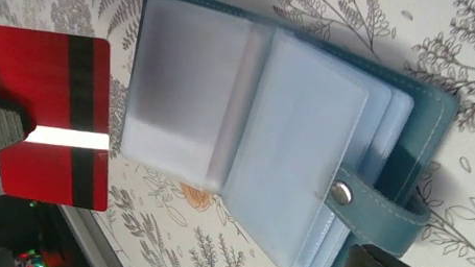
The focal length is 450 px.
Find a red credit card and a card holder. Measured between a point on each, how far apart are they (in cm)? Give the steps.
Red credit card: pixel (48, 66), depth: about 18.6 cm
Card holder: pixel (263, 117), depth: about 20.5 cm
Offset in the image plane: about 9.5 cm
Depth offset = 20.5 - 18.6 = 1.9 cm
Distance = sqrt(offset in the image plane^2 + depth offset^2) = sqrt(9.5^2 + 1.9^2) = 9.7 cm
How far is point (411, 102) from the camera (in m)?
0.16
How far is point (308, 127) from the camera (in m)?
0.18
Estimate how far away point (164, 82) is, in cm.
22.9
